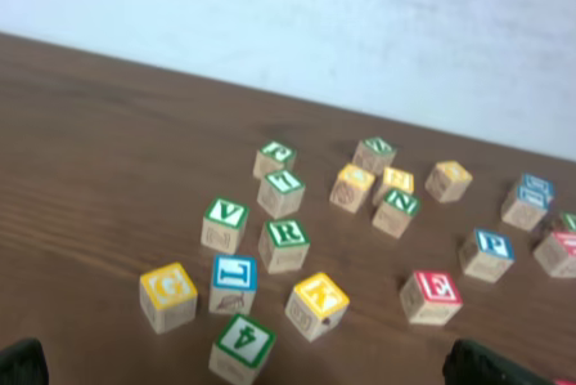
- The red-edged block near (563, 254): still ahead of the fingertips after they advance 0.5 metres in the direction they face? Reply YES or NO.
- NO
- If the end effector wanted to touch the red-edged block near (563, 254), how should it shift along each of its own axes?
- It's 11.5 inches right, 4.8 inches down and 9.9 inches forward.
